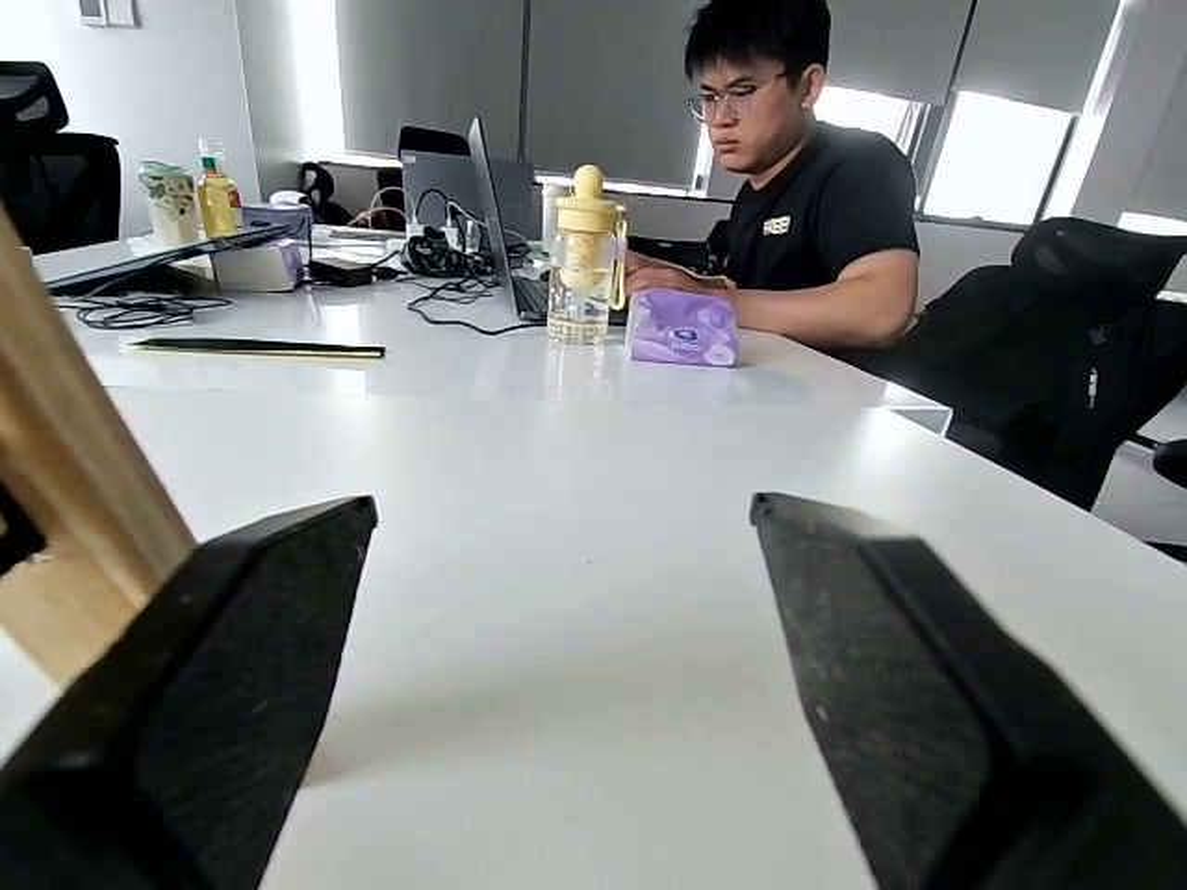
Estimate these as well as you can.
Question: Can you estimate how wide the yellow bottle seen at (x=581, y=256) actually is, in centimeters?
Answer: 8.4 centimeters

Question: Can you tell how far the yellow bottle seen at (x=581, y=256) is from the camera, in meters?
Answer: 0.624 meters

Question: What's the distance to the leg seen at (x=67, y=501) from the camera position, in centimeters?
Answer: 9.4 centimeters

